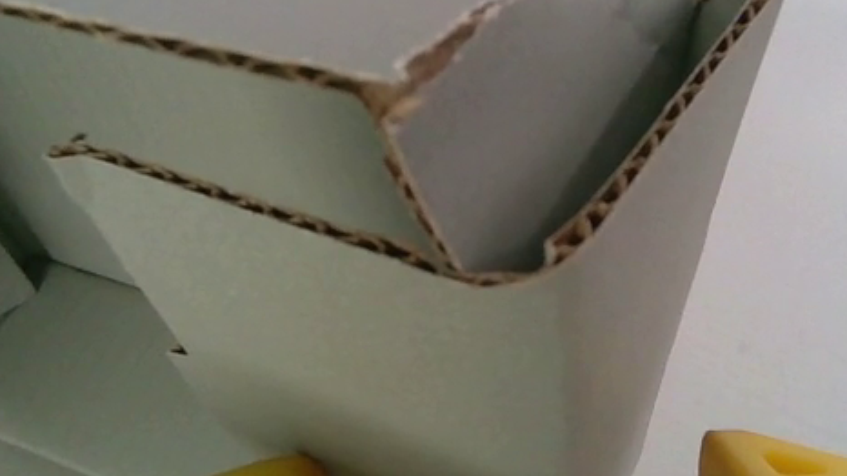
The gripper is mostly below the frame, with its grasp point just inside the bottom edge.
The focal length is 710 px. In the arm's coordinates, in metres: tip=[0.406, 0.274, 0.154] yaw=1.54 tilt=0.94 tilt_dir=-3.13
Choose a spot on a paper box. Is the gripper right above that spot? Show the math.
Paper box: pixel (448, 349)
Going straight down, the gripper lands at: (494, 472)
Offset right in the picture ≈ -0.002 m
Offset up in the picture ≈ 0.006 m
Picture right, in the arm's axes = (cos(yaw), sin(yaw)) = (cos(1.54), sin(1.54)) = (0.031, 1.000)
Picture up, in the arm's axes = (-sin(yaw), cos(yaw)) = (-1.000, 0.031)
Move = offset right × picture right + offset up × picture up = -0.002 × (0.031, 1.000) + 0.006 × (-1.000, 0.031) = (-0.006, -0.002) m
Target = tip + move = (0.406, 0.274) + (-0.006, -0.002) = (0.400, 0.272) m
Distance to move = √((-0.006)² + (-0.002)²) = 0.006 m
Lined up (within 0.02 m)? 0.006 < 0.02, so yes
